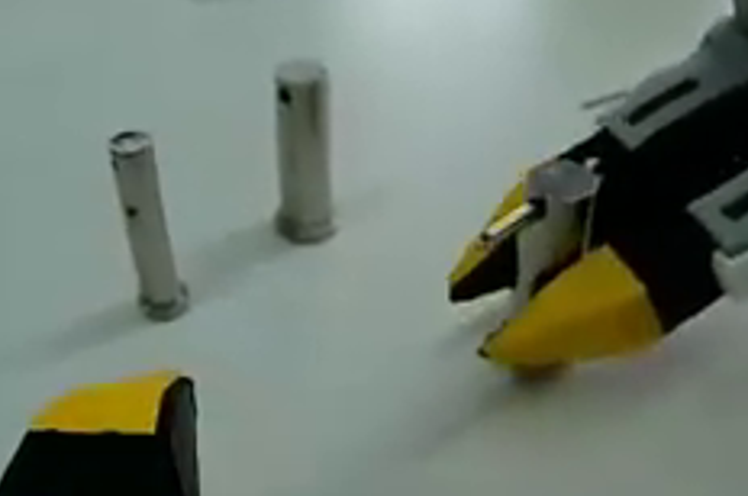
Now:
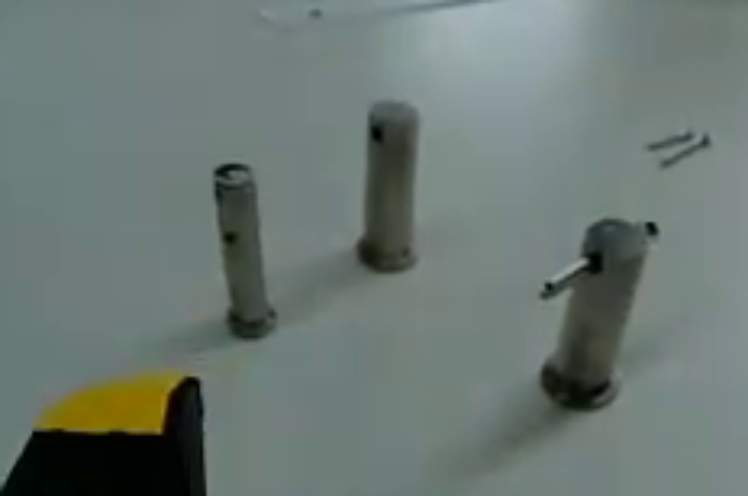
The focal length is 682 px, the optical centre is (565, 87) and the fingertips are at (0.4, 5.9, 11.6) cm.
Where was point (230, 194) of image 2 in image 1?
[127, 164]
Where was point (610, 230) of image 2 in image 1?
[553, 172]
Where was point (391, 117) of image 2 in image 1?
[298, 77]
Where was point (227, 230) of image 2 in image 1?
[128, 204]
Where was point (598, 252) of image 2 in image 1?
[540, 197]
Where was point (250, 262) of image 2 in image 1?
[155, 237]
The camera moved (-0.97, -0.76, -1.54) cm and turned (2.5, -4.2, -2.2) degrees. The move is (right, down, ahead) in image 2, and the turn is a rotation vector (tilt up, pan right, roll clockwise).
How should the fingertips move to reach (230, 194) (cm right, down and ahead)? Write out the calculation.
In image 1: (127, 164)
Lens distortion: too large to triangulate
Estimated depth ≈ 18.7 cm
Right of the camera ≈ -10.2 cm
Down from the camera ≈ 3.3 cm
Offset = (right, down, depth) - fingertips = (-10.2, 3.3, 18.7) - (0.4, 5.9, 11.6) = (-10.6, -2.6, 7.1) cm
Would closing now pinch that exact spot? no
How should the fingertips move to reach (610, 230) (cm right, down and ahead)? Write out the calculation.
In image 1: (553, 172)
Lens distortion: too large to triangulate
Estimated depth ≈ 19.7 cm
Right of the camera = (x - centre x) · depth / focal length = (610 - 565) · 19.7 / 682 = 1.3 cm
Down from the camera = (y - centre y) · depth / focal length = (230 - 87) · 19.7 / 682 = 4.1 cm
Offset = (right, down, depth) - fingertips = (1.3, 4.1, 19.7) - (0.4, 5.9, 11.6) = (0.9, -1.8, 8.1) cm
Would closing now pinch that exact spot? no
